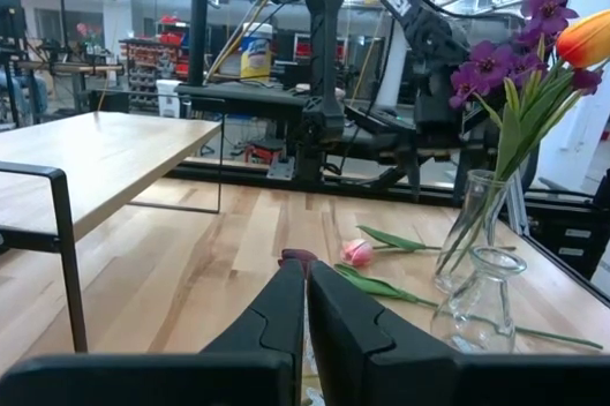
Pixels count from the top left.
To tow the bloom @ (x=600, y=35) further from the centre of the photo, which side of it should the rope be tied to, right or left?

Right.

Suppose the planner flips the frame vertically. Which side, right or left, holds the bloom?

Right.

